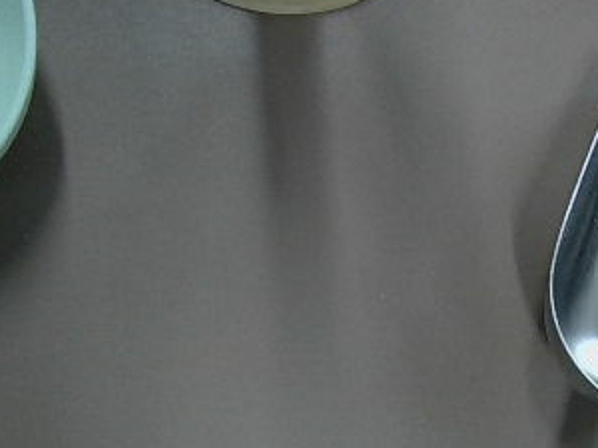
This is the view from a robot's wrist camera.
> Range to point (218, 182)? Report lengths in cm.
~37.6 centimeters
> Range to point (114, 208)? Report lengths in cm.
~37.2 centimeters
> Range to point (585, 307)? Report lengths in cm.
~35.0 centimeters
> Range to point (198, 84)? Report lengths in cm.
~38.0 centimeters
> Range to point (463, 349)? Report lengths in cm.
~37.2 centimeters
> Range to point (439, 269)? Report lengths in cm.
~37.6 centimeters
